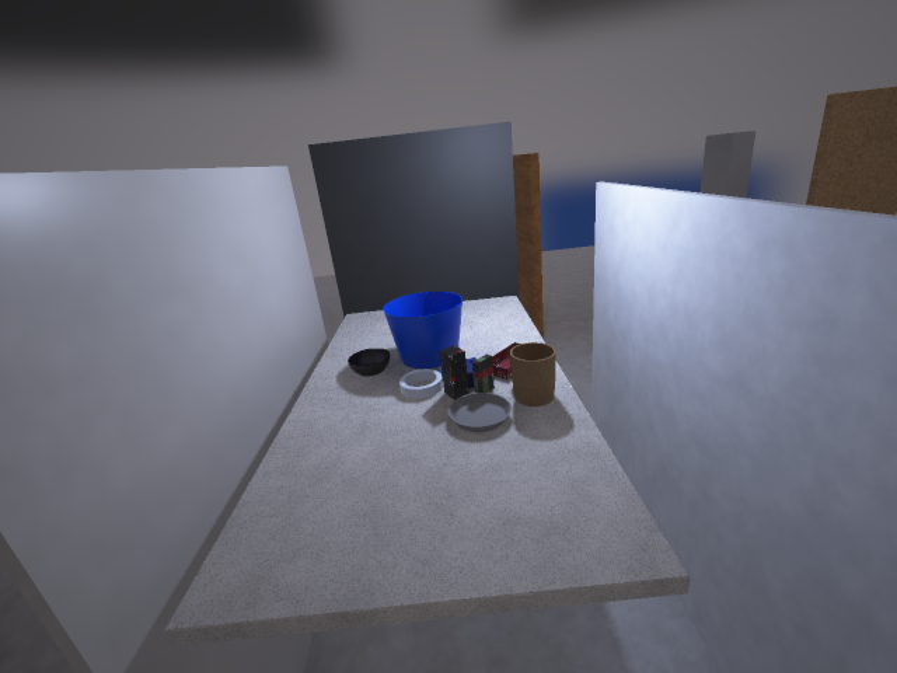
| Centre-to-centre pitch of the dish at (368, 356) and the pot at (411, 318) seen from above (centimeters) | 16.0 |
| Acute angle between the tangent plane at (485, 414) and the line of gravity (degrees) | 90 |
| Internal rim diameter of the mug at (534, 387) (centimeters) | 8.3 |
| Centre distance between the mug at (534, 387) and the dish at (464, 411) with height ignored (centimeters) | 13.4 |
